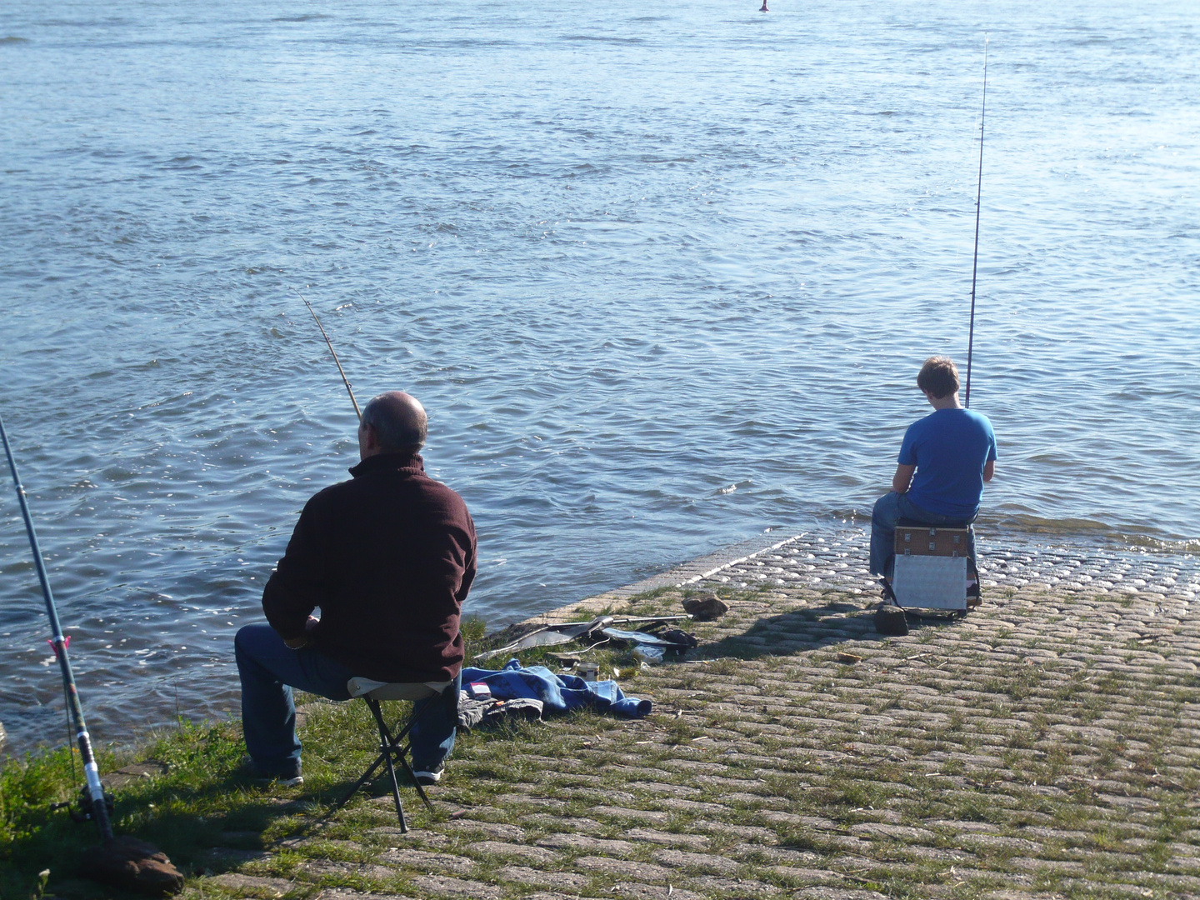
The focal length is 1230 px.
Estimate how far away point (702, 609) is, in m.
7.312
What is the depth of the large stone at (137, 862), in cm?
371.9
